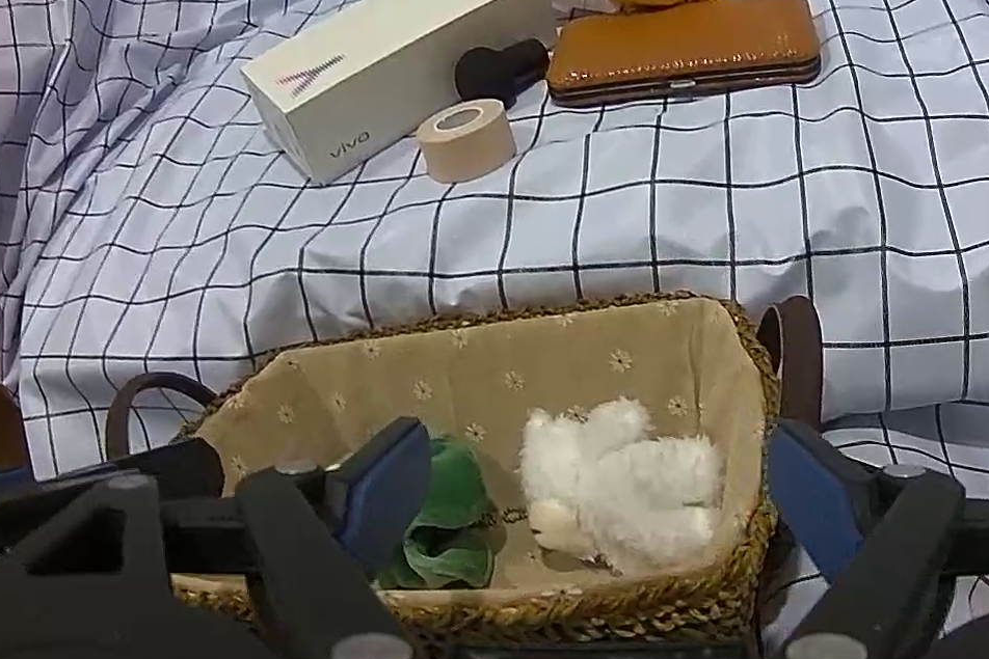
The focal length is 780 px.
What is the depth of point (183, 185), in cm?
46.7
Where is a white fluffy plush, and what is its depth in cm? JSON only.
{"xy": [626, 485], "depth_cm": 26.9}
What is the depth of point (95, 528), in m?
0.071
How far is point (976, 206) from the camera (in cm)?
32.2
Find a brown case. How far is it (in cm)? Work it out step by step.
Pixel: (684, 49)
Opposite edges: (548, 66), (817, 34)
Size in the image = √((817 − 548)² + (66 − 34)²) = 271 px
Actual size ≈ 15.2 cm
Distance = focal length × actual size ÷ size in the image = 780 × 15.2 ÷ 271 = 43.7 cm
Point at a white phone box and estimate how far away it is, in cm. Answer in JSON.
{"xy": [398, 59], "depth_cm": 42.0}
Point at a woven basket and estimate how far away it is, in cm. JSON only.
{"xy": [481, 324], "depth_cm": 35.3}
